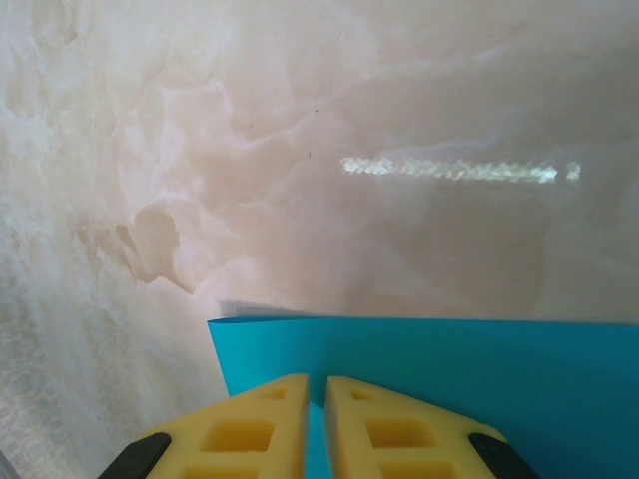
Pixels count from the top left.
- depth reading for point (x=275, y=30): 81 millimeters
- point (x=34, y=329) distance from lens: 238 millimeters
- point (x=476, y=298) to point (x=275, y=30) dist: 66 millimeters
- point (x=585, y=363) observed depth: 58 millimeters
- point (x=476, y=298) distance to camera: 68 millimeters
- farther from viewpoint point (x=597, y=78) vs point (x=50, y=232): point (x=50, y=232)
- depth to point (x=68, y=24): 131 millimeters
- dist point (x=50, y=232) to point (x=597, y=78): 213 millimeters
